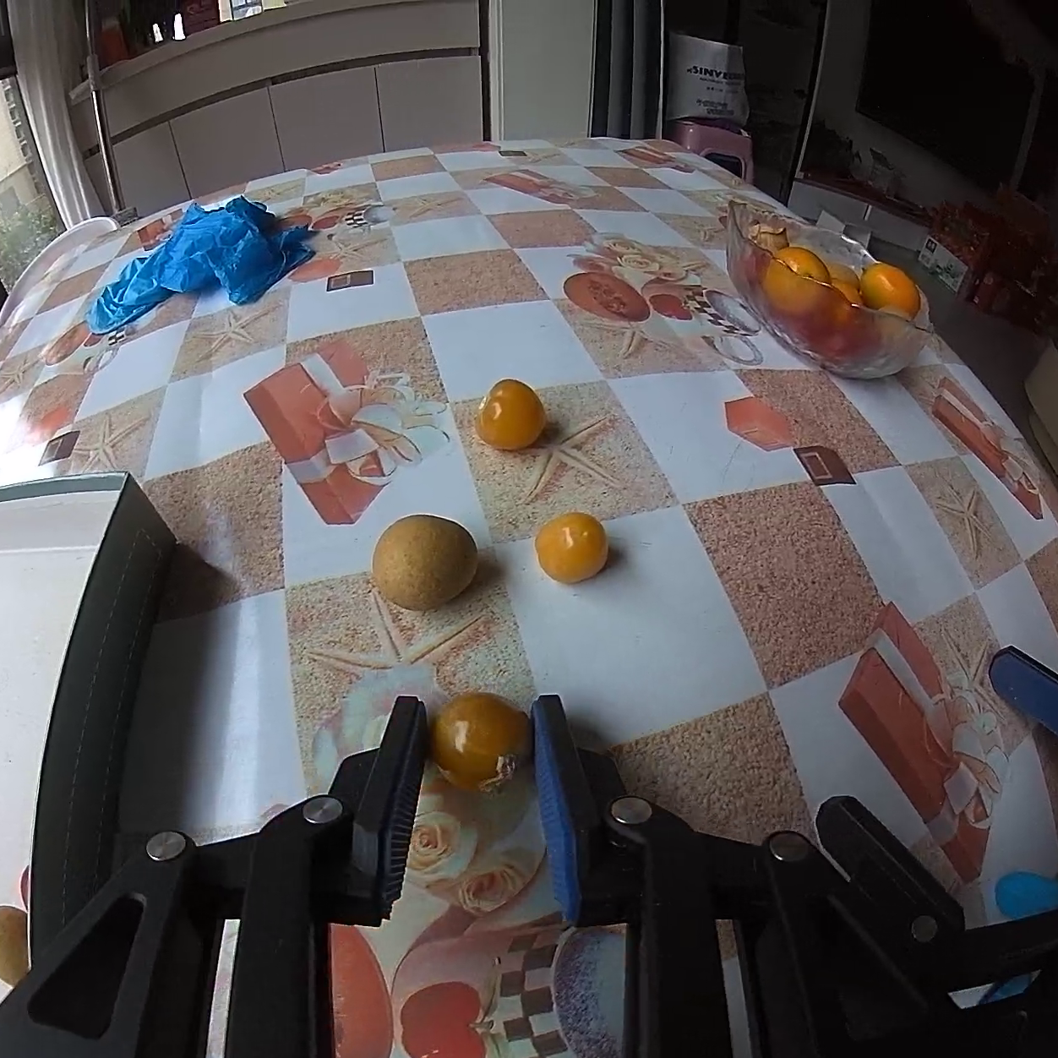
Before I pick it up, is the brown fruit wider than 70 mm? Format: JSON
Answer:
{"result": false}
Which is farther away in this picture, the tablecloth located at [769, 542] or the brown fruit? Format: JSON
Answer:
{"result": "tablecloth"}
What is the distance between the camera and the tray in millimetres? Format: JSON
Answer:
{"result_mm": 119}
